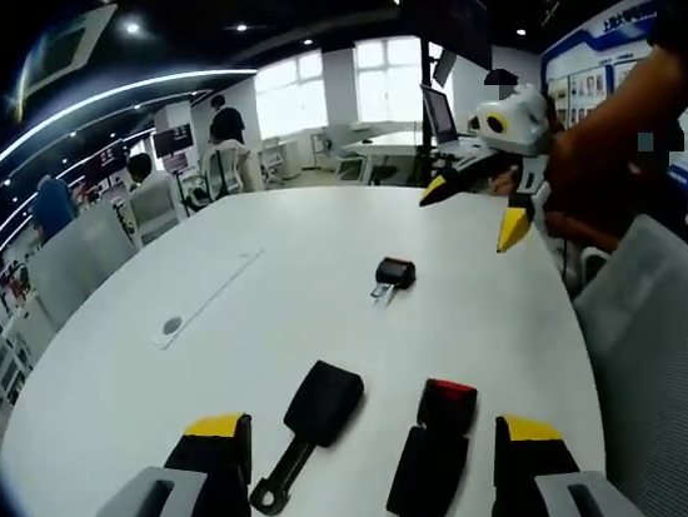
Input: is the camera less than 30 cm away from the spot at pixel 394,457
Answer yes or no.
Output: Yes.
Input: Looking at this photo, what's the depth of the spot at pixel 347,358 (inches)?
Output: Approximately 10.9 in.
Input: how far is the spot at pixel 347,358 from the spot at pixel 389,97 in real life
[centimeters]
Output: Straight line: 441.2 cm.
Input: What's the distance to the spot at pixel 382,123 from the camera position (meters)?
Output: It's about 3.842 m away.
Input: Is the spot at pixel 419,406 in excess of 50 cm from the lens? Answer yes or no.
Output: No.
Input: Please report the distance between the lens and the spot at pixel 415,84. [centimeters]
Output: The camera is 341.1 cm from the spot at pixel 415,84.
